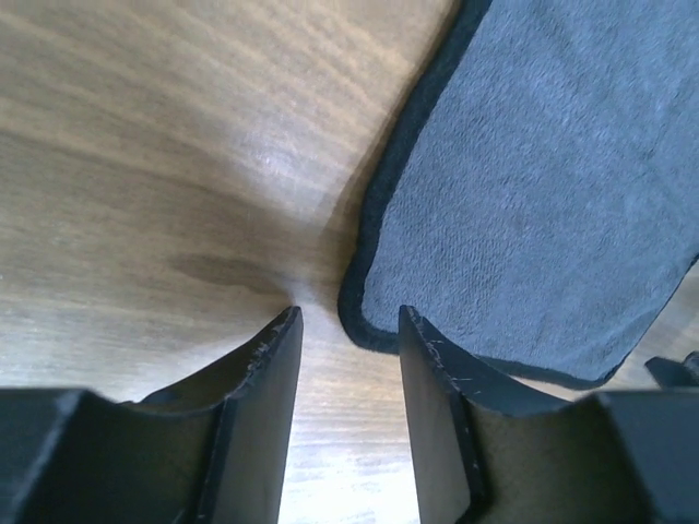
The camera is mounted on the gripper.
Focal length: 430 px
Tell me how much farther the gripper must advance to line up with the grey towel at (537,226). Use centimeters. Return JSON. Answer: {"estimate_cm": 6.0}
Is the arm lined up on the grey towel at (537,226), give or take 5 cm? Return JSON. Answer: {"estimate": false}
